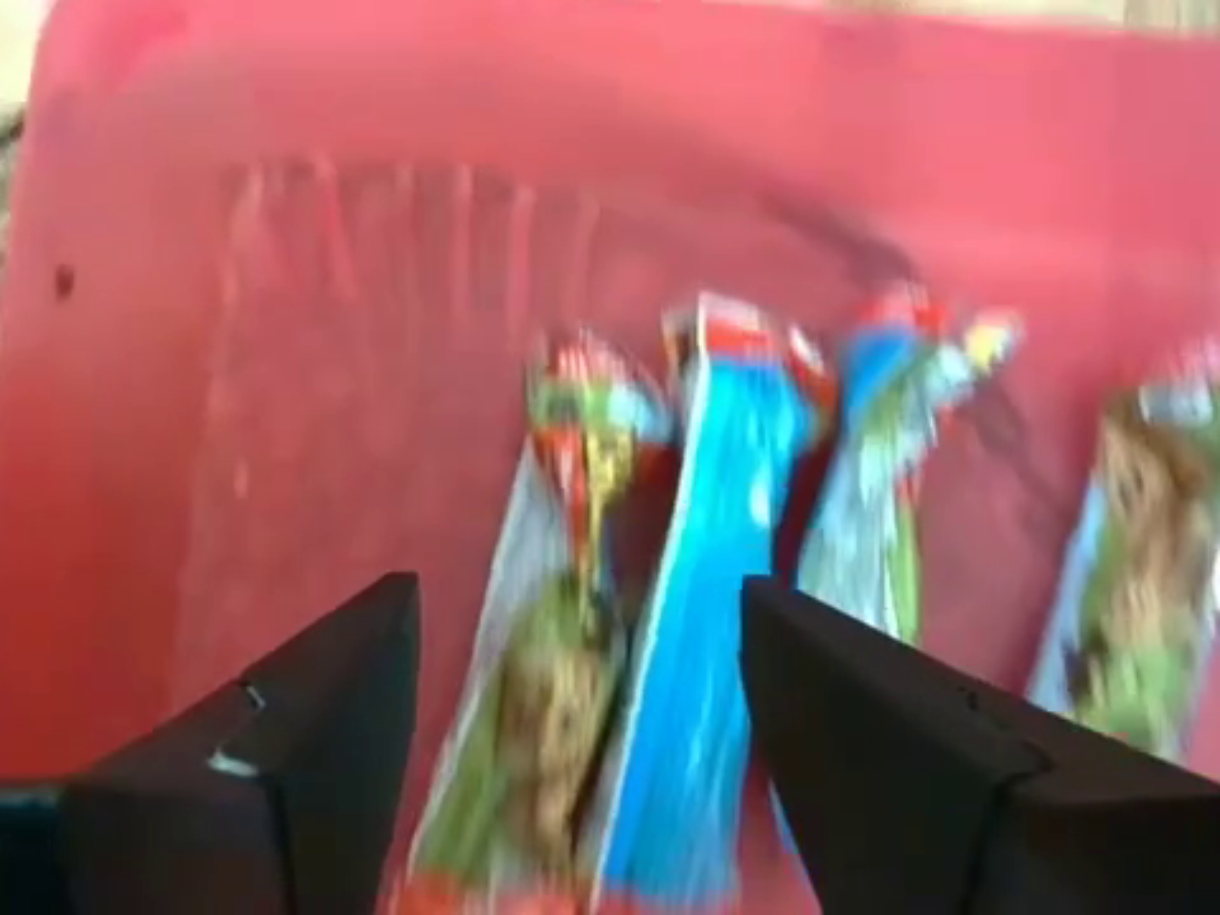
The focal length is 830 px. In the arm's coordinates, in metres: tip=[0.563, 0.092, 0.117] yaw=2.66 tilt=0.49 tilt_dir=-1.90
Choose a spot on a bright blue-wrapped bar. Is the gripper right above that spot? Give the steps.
Bright blue-wrapped bar: at (697, 634)
Where the gripper would land: (579, 597)
Gap right in the picture ≈ 0.024 m
Gap up in the picture ≈ -0.008 m
Picture right, in the arm's axes = (cos(yaw), sin(yaw)) = (cos(2.66), sin(2.66)) = (-0.886, 0.463)
Picture up, in the arm's axes = (-sin(yaw), cos(yaw)) = (-0.463, -0.886)
Move = gap right × picture right + gap up × picture up = 0.024 × (-0.886, 0.463) + (-0.008) × (-0.463, -0.886) = (-0.018, 0.018) m
New position = tip + move = (0.563, 0.092) + (-0.018, 0.018) = (0.545, 0.110) m
Distance to move = √((-0.018)² + 0.018²) = 0.025 m
Lined up (within 0.02 m)? 0.025 ≥ 0.02, so no
